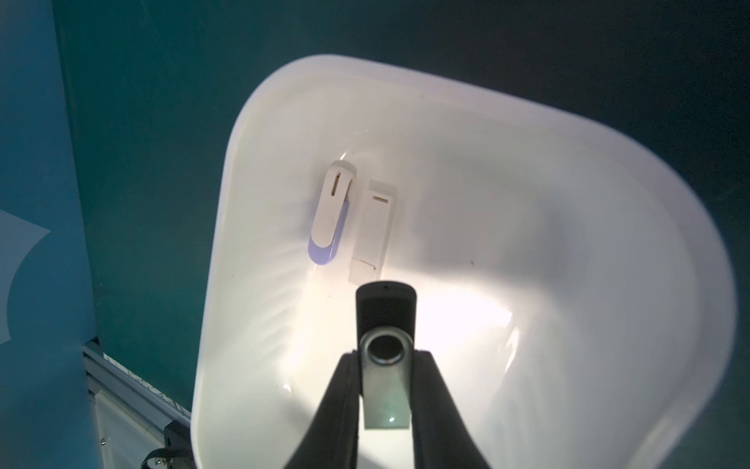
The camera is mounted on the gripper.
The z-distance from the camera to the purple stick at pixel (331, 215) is 15.8 cm.
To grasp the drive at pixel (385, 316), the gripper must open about 1.7 cm.
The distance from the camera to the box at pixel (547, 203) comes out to 12.2 cm.
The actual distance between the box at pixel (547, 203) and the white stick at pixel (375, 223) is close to 8.6 cm.
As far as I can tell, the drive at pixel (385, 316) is 8.4 cm from the camera.
